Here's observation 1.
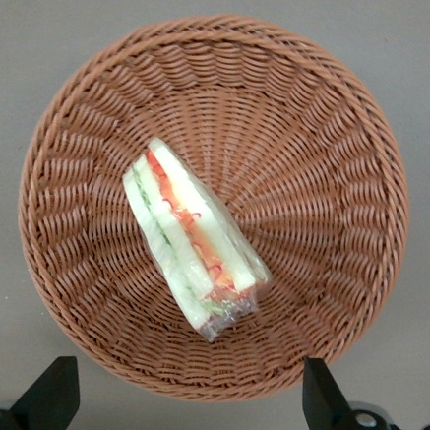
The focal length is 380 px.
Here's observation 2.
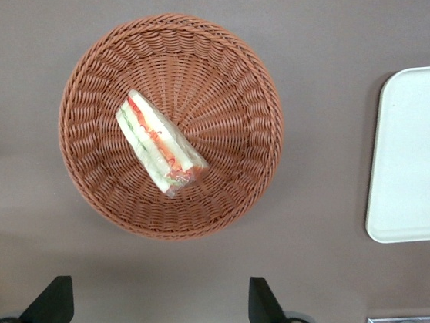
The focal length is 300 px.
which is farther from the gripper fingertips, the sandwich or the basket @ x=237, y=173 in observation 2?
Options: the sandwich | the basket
the basket
